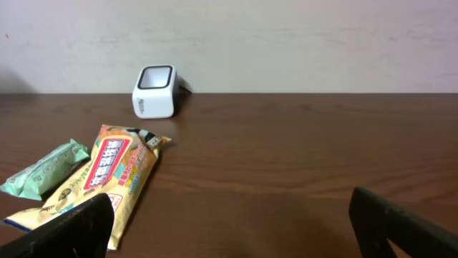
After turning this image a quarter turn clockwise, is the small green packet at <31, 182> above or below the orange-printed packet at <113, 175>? above
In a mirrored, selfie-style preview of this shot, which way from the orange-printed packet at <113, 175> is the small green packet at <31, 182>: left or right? right
